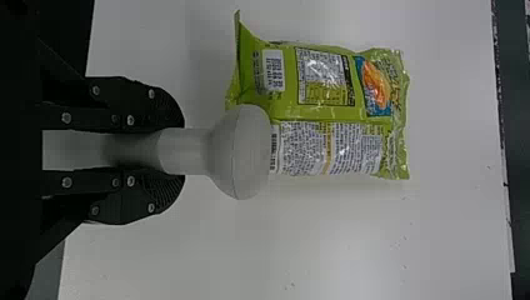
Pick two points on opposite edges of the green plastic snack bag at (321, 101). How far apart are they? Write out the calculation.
True size ~ 13.4 cm
Opposite edges: (313, 174), (327, 47)
Size in pixels = sqrt((327 - 313)**2 + (174 - 47)**2) = 128 px
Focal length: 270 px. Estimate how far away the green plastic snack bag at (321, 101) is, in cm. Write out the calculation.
Distance = focal length * true size / size in pixels = 270 * 13.4 / 128 = 28.3 cm
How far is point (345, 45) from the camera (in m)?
0.36
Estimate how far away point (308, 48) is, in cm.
27.8
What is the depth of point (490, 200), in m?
0.43
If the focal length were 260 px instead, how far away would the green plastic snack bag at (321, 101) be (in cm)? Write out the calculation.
Distance = focal length * true size / size in pixels = 260 * 13.4 / 128 = 27.2 cm
